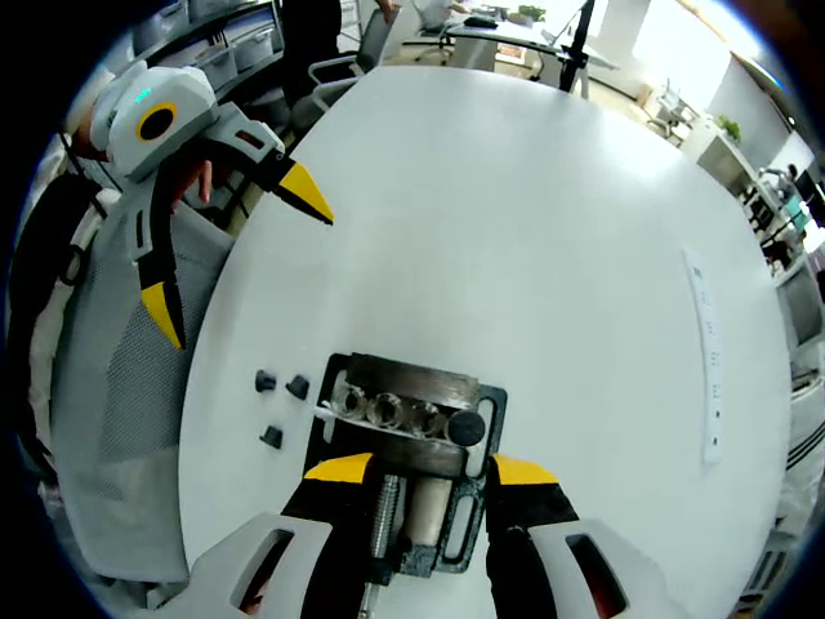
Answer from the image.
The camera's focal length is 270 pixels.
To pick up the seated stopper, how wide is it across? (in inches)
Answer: ~0.8 in.
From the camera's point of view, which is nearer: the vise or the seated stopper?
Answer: The seated stopper.
